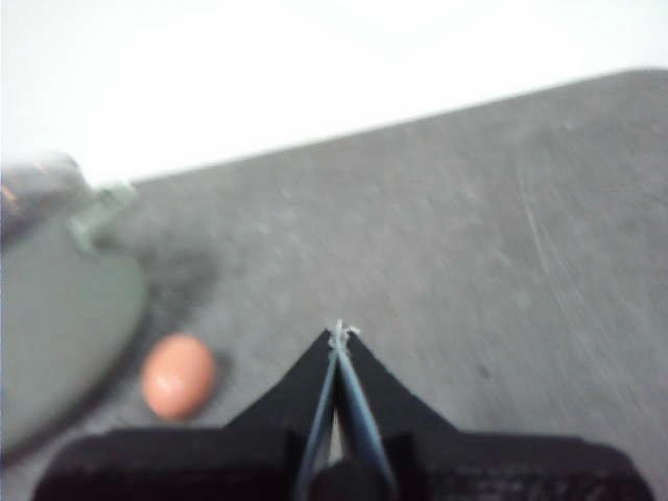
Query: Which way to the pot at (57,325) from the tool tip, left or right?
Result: The pot at (57,325)? left.
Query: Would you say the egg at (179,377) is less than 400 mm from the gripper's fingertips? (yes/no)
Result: yes
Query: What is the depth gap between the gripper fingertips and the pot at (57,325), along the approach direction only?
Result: The pot at (57,325): 155 mm.
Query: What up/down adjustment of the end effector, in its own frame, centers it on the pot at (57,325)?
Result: The up/down offset of the pot at (57,325) from the tool axis, in the gripper's own frame, is 85 mm down.
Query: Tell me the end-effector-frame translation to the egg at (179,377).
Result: It's 106 mm to the left, 117 mm down and 141 mm forward in the gripper's frame.
